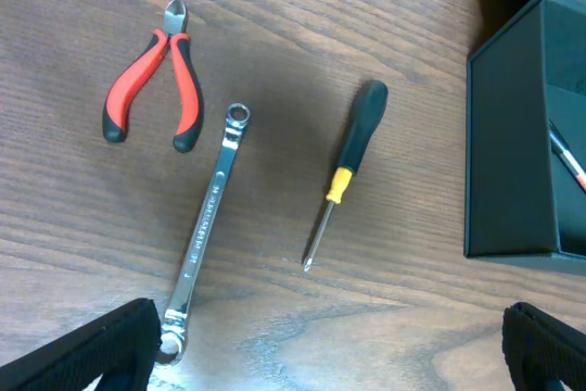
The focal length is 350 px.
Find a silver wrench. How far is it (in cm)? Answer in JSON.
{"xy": [174, 325], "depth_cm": 20.3}
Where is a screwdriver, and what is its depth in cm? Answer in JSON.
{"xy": [371, 96], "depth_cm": 25.9}
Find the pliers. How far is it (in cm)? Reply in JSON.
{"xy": [130, 82], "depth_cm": 22.0}
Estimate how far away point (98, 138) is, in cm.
21.7
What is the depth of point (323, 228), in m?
0.242
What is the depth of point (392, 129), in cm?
27.9
